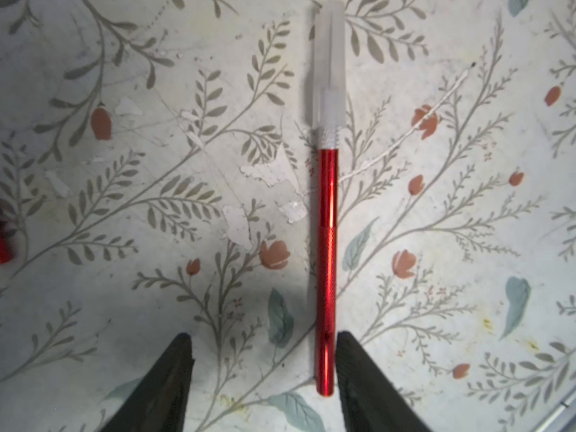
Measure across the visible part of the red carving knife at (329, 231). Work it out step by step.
Physical span ≈ 14.7 cm
Edge pixels: (329, 0), (329, 395)
Span in pixels = 395 - 0 = 395 px
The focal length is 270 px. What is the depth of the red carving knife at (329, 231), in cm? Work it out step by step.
Distance from the camera = focal length × physical span / span in pixels = 270 × 14.7 / 395 = 10.0 cm
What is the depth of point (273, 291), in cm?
10.9
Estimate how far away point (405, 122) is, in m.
0.109
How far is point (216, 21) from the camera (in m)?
0.098
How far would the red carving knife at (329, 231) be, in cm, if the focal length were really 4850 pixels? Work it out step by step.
Distance from the camera = focal length × physical span / span in pixels = 4850 × 14.7 / 395 = 180.5 cm
